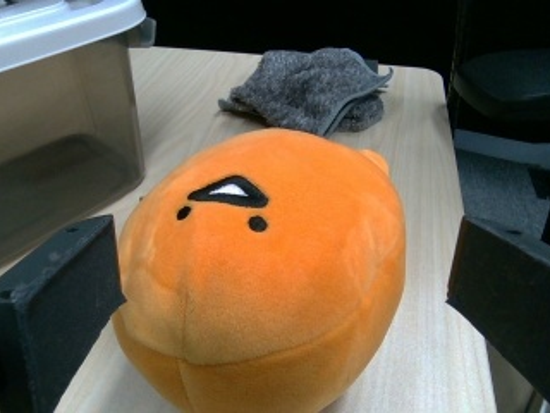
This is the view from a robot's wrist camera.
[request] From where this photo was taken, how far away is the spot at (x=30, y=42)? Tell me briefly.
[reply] Roughly 189mm from the viewpoint.
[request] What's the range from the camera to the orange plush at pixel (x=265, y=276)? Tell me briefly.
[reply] The camera is 107mm from the orange plush at pixel (x=265, y=276).
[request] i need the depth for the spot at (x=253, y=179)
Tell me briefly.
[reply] Its depth is about 132mm.
